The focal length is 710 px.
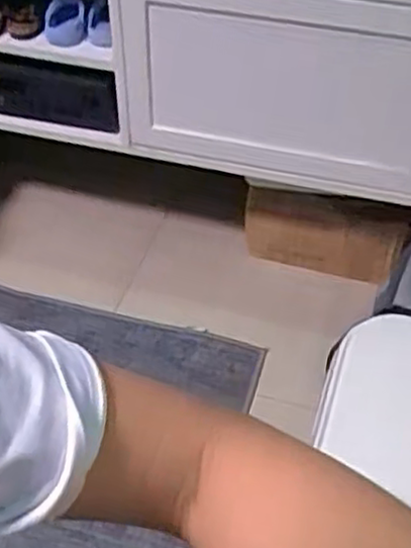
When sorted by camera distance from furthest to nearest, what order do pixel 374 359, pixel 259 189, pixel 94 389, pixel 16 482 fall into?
pixel 259 189 > pixel 374 359 > pixel 94 389 > pixel 16 482

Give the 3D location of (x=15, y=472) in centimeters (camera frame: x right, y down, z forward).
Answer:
(-7.6, 8.0, 27.5)

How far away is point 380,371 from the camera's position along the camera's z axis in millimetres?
474

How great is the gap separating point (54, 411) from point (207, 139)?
1.023 meters

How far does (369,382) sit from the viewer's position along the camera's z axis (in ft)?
1.568

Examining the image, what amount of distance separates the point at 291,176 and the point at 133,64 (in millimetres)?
324

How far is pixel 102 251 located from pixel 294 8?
82.0 cm

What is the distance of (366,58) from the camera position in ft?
3.620

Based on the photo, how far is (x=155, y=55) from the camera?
1.184 m

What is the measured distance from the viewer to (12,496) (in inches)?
11.09

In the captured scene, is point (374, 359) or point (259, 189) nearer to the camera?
point (374, 359)

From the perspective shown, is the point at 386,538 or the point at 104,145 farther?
the point at 104,145

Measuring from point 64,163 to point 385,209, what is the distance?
2.449ft

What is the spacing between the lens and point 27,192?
175.0cm

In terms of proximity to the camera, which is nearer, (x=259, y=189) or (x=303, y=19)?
(x=303, y=19)

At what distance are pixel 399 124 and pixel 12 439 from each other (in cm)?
99.2

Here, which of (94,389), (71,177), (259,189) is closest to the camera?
(94,389)

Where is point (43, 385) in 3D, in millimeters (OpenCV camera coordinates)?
(-68, 47, 292)

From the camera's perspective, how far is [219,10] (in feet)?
3.640

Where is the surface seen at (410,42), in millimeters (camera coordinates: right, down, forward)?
(290, -322, 1066)

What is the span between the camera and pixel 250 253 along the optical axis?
1586mm

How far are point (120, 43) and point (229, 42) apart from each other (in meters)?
0.191

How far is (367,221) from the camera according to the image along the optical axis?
1434 millimetres
